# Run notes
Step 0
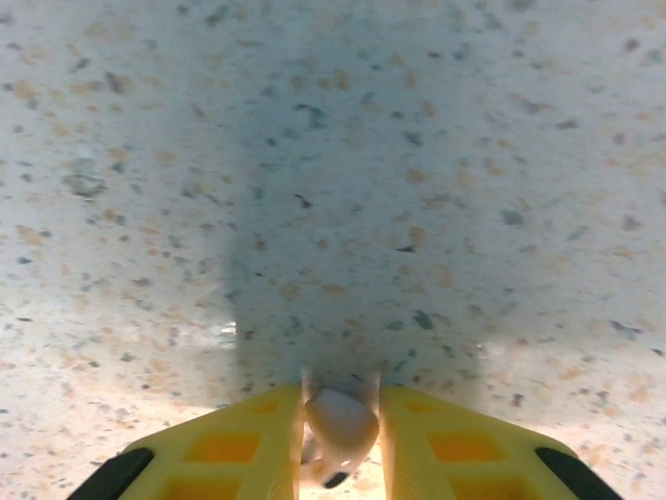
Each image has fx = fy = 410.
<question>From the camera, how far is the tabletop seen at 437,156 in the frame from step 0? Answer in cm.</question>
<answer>7.2</answer>
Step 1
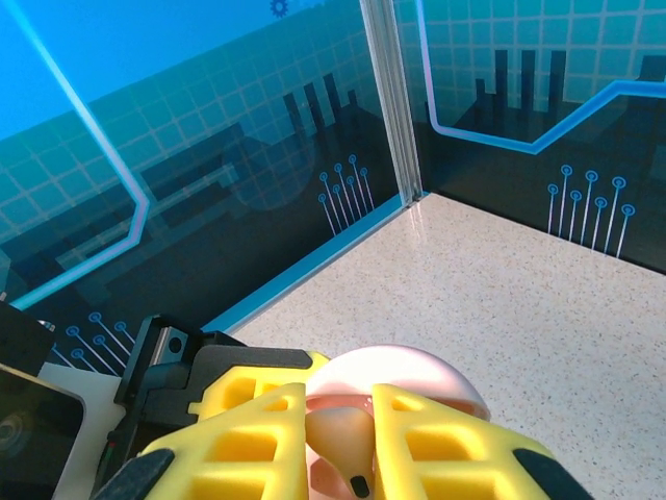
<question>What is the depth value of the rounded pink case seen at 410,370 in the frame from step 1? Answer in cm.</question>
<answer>9.5</answer>
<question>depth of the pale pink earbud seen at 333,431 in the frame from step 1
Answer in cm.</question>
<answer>8.5</answer>
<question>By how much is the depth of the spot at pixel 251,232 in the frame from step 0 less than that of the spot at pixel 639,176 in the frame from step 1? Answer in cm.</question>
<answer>45.2</answer>
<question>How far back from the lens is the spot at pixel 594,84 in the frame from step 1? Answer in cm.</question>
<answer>51.6</answer>
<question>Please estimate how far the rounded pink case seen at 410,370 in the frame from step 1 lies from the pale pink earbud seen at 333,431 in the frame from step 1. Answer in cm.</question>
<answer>2.3</answer>
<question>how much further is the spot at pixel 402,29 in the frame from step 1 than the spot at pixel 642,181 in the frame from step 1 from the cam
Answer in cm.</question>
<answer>18.3</answer>
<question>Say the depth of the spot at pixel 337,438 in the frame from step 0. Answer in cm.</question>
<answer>8.2</answer>
